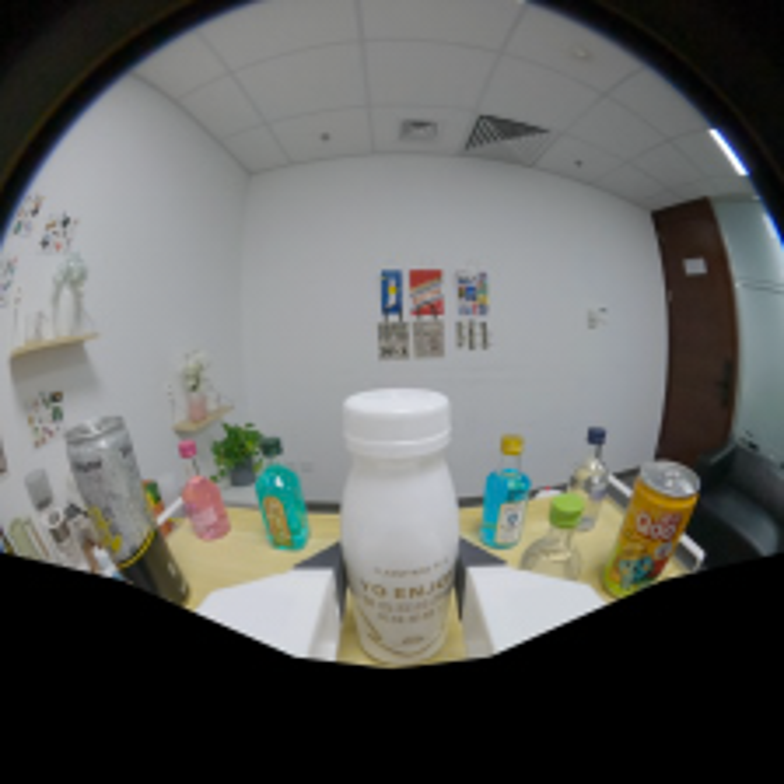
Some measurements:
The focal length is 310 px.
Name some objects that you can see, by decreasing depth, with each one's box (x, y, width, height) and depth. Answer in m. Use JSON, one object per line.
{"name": "green potted plant", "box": [210, 424, 52, 62], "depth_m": 1.282}
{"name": "pink liquid bottle", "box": [178, 441, 53, 98], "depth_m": 0.230}
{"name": "teal liquid bottle", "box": [256, 438, 52, 112], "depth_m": 0.224}
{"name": "clear bottle blue cap", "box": [588, 427, 18, 17], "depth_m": 0.221}
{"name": "blue liquid bottle", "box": [480, 434, 52, 116], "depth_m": 0.220}
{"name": "clear bottle green cap", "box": [550, 494, 34, 34], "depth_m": 0.124}

